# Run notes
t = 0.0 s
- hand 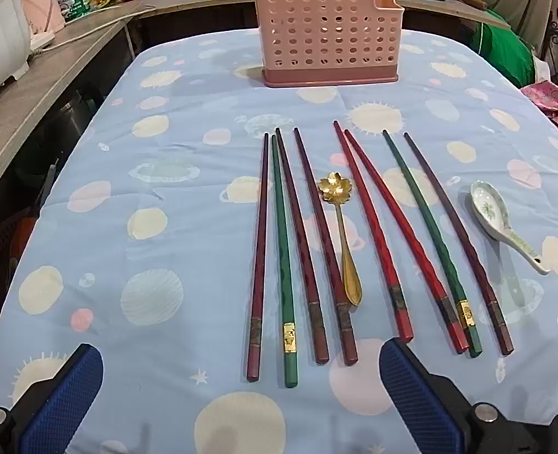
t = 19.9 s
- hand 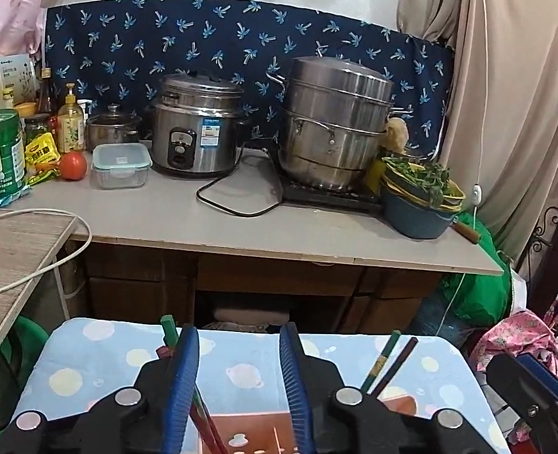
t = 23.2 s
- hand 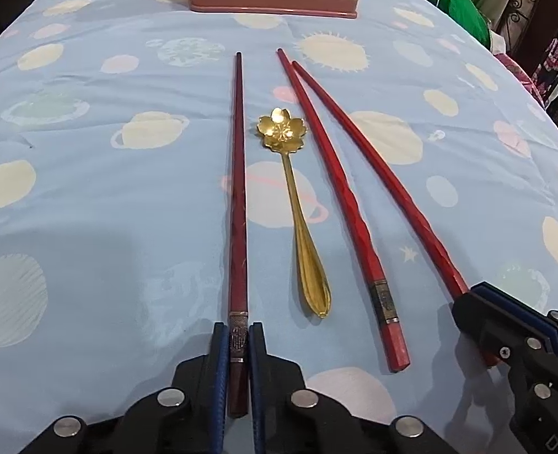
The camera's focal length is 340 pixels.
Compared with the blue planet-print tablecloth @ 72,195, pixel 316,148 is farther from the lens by 4.4 centimetres.
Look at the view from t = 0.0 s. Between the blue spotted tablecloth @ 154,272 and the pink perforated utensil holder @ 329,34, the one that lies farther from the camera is the pink perforated utensil holder.
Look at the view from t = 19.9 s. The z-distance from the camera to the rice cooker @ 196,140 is 81.4 centimetres.
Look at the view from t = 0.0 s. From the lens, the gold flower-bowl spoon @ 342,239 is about 25.1 centimetres away.
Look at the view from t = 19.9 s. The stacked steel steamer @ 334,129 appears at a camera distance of 77.1 centimetres.
